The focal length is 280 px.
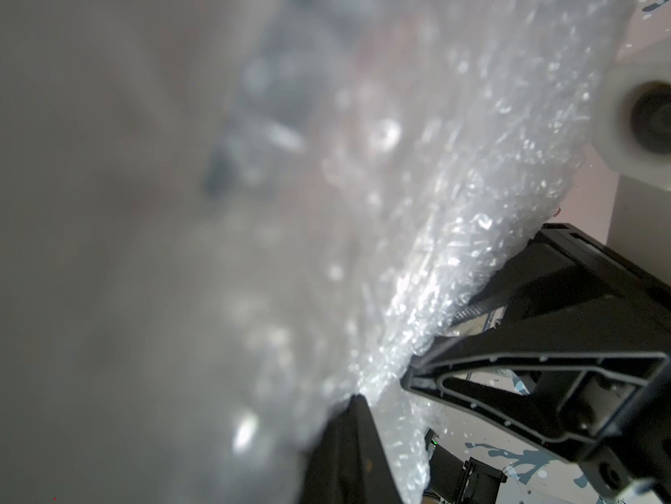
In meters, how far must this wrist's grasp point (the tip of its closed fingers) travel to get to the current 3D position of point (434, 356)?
0.04

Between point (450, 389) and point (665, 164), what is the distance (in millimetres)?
98

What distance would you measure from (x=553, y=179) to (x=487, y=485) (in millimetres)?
531

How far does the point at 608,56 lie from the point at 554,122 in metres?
0.02

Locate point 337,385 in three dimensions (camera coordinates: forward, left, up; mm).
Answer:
(84, -1, -37)

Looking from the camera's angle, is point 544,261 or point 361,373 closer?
point 361,373

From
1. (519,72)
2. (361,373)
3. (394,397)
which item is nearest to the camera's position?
(519,72)

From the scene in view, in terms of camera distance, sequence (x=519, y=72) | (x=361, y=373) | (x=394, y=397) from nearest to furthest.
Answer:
(x=519, y=72) → (x=361, y=373) → (x=394, y=397)

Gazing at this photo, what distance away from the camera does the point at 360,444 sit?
0.07 m

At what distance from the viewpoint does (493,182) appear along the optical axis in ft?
0.29

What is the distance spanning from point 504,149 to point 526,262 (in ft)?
0.20

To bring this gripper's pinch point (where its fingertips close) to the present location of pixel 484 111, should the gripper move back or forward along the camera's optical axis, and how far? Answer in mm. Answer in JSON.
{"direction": "back", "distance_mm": 27}

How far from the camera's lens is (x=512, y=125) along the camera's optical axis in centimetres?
8.0

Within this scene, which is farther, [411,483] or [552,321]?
[411,483]

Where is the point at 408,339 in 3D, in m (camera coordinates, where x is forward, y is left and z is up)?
(0.105, -0.028, -0.031)

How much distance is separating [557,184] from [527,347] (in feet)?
0.20

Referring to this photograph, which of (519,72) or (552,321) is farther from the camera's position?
(552,321)

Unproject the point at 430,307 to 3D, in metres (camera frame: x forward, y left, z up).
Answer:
(0.105, -0.036, -0.019)

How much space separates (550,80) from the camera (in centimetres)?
8.0

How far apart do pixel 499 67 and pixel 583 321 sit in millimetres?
87

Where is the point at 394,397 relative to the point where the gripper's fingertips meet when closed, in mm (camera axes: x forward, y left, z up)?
(20, -21, -7)

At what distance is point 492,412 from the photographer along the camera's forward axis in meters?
0.12

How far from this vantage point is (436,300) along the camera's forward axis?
0.346 ft

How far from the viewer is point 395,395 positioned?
116mm

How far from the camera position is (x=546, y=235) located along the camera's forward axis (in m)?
0.13

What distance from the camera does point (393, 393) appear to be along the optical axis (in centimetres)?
11.5

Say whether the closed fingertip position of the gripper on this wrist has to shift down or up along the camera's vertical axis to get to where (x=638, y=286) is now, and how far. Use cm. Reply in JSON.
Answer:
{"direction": "up", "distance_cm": 3.6}
